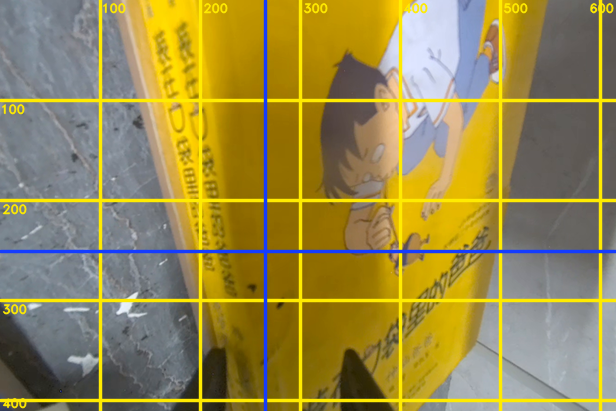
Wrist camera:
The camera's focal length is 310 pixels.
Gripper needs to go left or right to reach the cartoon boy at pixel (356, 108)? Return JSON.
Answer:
{"result": "right"}
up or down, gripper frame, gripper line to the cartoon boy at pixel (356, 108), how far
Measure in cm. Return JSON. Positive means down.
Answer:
{"down_cm": -6.7}
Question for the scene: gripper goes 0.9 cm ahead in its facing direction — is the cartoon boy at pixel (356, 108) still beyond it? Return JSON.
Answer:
{"result": true}
